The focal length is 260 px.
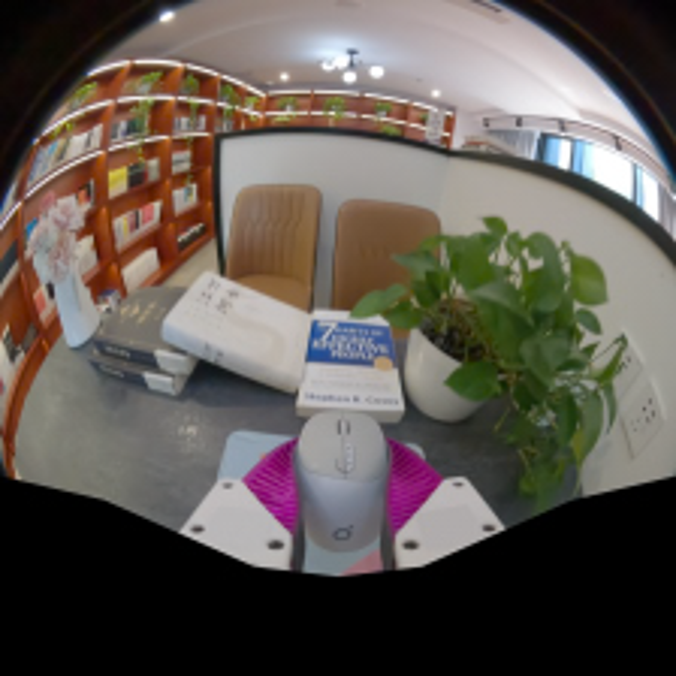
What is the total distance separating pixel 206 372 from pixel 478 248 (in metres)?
0.396

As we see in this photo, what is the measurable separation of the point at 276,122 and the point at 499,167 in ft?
13.847

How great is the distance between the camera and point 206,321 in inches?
13.13

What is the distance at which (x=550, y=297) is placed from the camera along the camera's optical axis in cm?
15.2

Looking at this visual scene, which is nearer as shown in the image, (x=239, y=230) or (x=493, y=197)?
(x=493, y=197)

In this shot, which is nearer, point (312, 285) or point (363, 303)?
point (363, 303)

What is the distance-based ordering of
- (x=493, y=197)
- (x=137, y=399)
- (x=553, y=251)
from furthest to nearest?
1. (x=493, y=197)
2. (x=137, y=399)
3. (x=553, y=251)

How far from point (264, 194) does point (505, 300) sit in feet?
3.763

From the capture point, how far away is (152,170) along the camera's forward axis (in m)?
1.441

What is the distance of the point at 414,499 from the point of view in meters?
0.086

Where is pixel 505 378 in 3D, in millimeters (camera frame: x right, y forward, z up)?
(191, 257, -48)

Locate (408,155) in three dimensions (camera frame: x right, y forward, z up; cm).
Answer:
(32.1, 96.4, 83.1)

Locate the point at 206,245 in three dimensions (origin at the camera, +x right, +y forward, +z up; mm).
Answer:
(-1519, 2640, 1050)

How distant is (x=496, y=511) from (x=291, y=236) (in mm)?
1187

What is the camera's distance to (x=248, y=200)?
1.014 metres

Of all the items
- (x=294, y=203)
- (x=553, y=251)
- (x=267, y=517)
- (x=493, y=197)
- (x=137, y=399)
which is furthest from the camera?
(x=294, y=203)

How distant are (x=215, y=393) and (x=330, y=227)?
1.069 m

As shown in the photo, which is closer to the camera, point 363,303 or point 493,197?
point 363,303

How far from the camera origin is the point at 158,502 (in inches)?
8.22

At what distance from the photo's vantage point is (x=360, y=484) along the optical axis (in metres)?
0.105

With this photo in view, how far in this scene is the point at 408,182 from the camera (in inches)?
41.29

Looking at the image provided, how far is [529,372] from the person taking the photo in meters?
0.187

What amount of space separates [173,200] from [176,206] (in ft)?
0.709
